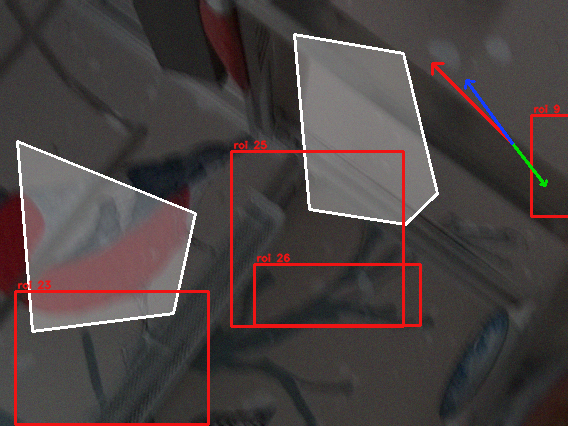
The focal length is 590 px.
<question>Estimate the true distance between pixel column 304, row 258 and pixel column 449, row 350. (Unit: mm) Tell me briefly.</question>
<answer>Estimated: 240 millimetres.</answer>
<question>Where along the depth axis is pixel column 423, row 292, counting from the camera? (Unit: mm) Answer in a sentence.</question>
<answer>Its depth is about 818 millimetres.</answer>
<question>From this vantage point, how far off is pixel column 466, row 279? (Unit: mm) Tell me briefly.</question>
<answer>804 millimetres or so.</answer>
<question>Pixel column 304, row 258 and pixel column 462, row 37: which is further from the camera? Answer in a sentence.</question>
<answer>Pixel column 304, row 258 is deeper.</answer>
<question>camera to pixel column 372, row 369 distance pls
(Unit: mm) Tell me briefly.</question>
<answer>Estimated at 797 millimetres.</answer>
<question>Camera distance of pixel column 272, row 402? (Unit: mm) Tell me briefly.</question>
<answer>Around 793 millimetres.</answer>
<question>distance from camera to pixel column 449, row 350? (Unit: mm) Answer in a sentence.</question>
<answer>The camera is 799 millimetres from pixel column 449, row 350.</answer>
